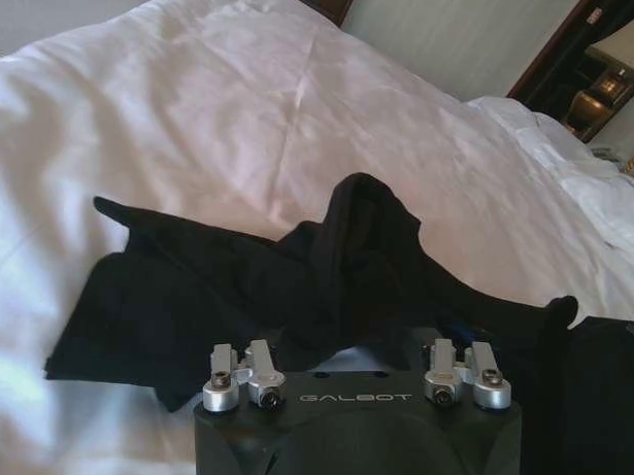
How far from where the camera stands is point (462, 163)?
31.32 inches

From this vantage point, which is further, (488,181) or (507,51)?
(507,51)

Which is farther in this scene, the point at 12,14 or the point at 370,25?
the point at 370,25

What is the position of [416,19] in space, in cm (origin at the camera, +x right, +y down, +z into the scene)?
(74.3, -162.7, 302.0)

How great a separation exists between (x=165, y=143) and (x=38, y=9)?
2.492 ft

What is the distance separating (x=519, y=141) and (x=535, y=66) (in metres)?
2.277

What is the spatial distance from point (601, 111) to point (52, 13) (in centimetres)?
244.6

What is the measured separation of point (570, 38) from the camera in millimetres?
2955

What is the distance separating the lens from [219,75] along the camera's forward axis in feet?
1.902

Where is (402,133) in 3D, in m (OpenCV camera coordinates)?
(0.162, -0.198, 0.774)

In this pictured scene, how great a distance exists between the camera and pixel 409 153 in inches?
27.87

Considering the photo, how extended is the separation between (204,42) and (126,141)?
0.396 meters

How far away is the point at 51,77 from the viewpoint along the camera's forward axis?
1.251 ft

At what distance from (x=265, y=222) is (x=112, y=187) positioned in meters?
0.126

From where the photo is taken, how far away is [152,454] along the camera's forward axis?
0.670 ft

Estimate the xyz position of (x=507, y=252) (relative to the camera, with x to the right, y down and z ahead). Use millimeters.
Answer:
(281, 23, 596)

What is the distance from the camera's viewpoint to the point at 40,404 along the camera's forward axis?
197mm

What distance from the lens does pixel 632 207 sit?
953mm

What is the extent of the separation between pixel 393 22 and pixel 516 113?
77.34 inches

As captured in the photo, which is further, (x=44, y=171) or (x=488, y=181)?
(x=488, y=181)

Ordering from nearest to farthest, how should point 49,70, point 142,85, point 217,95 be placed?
point 49,70 < point 142,85 < point 217,95

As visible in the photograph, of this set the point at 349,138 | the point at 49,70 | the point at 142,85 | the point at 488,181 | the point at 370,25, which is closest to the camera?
the point at 49,70

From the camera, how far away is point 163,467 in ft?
0.663
